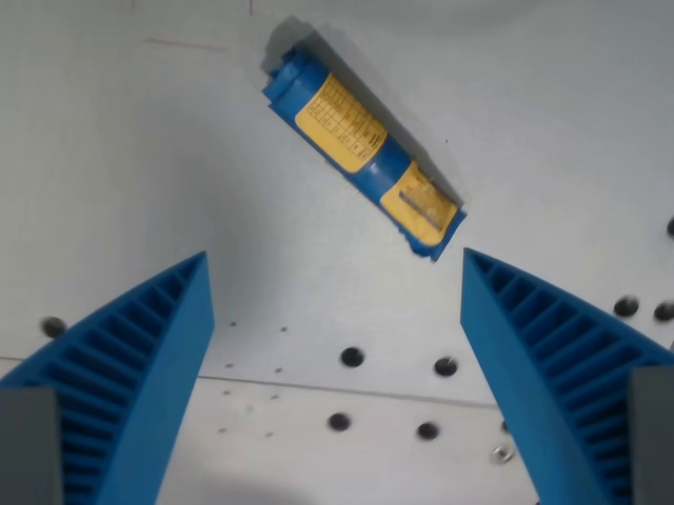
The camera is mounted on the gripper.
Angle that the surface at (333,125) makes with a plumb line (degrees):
84
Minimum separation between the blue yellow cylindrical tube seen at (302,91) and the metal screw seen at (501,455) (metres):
0.187
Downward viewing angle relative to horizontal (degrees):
65
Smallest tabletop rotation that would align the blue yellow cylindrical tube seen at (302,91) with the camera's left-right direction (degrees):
46
